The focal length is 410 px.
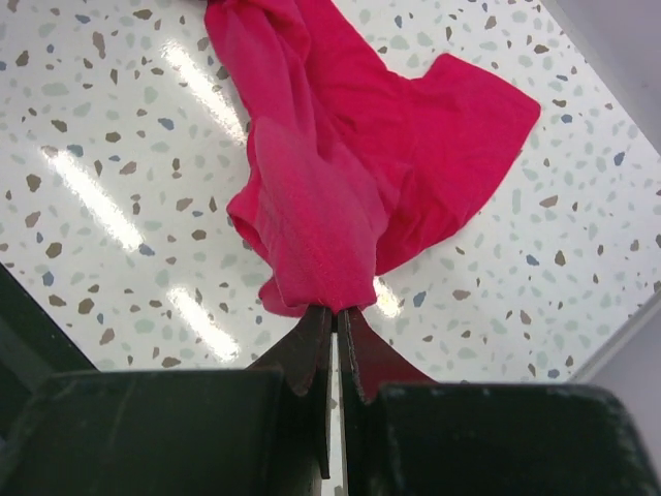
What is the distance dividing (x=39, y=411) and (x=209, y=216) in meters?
0.453

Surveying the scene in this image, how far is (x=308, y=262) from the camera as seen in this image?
14.0 cm

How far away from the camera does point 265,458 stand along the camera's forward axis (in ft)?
0.117

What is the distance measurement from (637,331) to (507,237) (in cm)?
22.4

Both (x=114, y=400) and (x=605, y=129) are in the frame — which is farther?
(x=605, y=129)

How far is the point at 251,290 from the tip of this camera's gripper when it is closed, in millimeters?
335

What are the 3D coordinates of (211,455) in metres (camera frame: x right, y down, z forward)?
(-0.010, 0.015, 0.030)

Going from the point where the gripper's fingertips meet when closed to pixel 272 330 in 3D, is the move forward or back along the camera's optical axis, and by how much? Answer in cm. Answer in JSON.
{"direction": "forward", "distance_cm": 32.0}

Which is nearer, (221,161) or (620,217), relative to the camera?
(221,161)

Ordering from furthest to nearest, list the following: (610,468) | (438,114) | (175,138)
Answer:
(438,114)
(175,138)
(610,468)

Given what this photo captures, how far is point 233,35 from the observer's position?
43.7cm

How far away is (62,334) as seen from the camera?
44.1 centimetres

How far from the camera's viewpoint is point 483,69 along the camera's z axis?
51.0 cm

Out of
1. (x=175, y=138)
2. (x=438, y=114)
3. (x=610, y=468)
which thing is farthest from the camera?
(x=438, y=114)

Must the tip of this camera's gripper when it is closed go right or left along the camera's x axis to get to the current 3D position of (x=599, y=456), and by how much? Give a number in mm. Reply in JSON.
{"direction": "right", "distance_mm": 21}

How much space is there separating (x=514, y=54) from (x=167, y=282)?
0.512 m

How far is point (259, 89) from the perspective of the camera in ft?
1.382

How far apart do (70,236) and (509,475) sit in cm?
51.9

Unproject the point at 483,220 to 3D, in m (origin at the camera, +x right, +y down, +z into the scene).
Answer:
(0.181, -0.042, 0.505)

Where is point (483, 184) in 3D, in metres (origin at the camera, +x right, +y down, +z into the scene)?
(0.179, -0.086, 0.501)

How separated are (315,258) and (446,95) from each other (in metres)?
0.434

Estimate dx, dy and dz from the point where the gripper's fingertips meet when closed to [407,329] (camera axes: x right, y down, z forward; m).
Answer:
(0.084, 0.072, 0.340)

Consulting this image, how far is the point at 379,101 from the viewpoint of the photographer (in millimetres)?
483

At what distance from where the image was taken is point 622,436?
3.1 cm

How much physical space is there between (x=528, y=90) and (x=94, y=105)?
524 millimetres

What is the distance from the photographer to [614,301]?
0.524 metres
